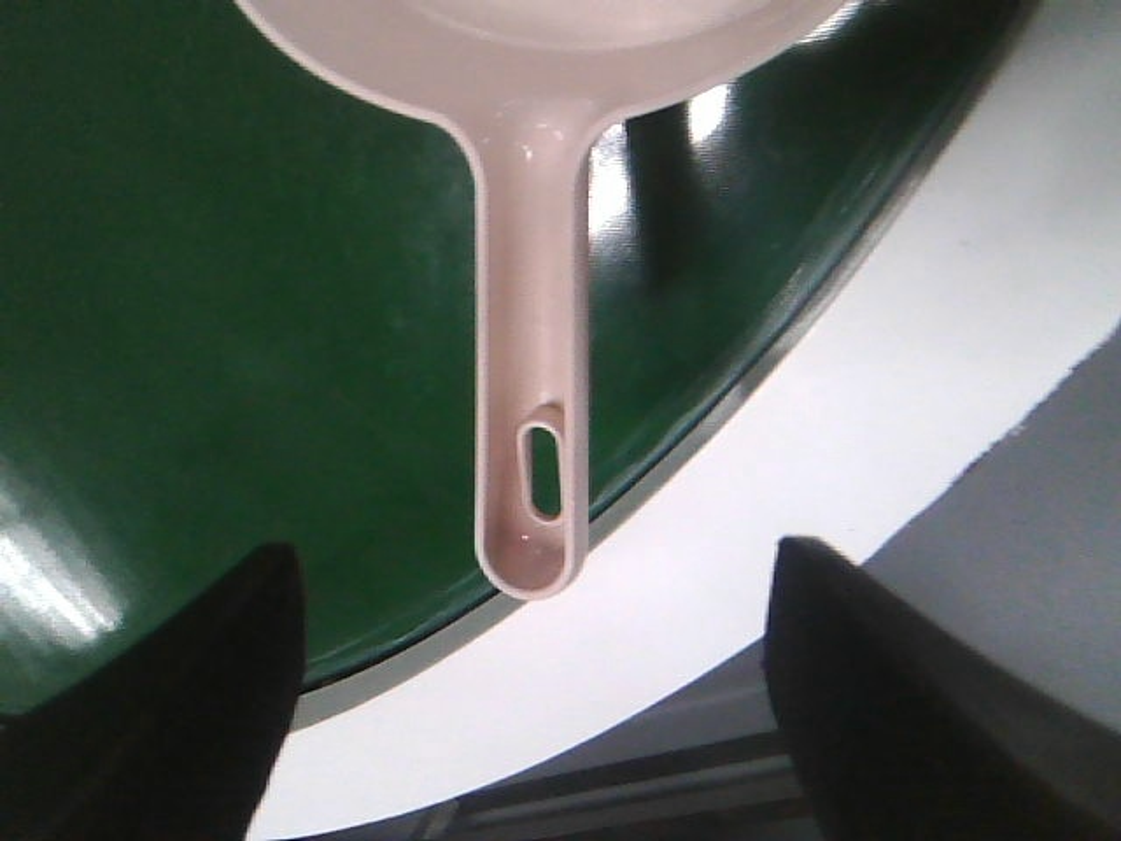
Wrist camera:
Figure out the length of the handle.
13.0 centimeters
Ignore everything else; how wide is the handle?
3.0 centimeters
